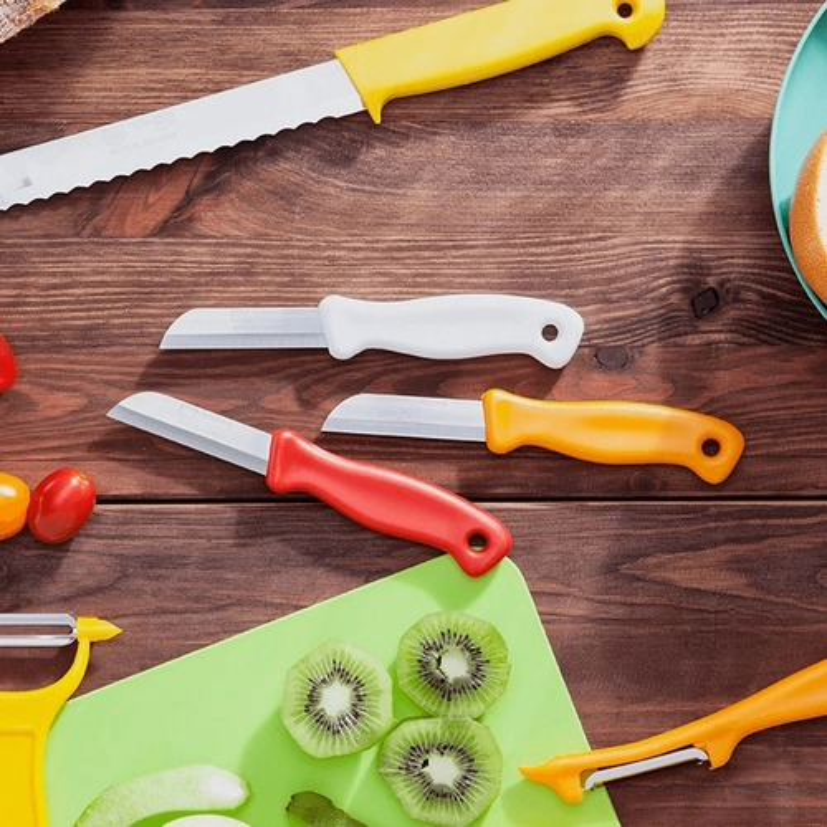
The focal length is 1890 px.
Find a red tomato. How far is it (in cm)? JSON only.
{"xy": [60, 505], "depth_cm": 75.0}
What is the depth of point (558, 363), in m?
0.762
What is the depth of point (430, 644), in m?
0.754
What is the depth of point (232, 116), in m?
0.765
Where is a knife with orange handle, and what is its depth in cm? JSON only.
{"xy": [554, 429], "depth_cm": 75.7}
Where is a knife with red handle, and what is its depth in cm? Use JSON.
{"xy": [331, 478], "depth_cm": 75.8}
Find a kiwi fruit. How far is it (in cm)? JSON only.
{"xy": [338, 700], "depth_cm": 74.9}
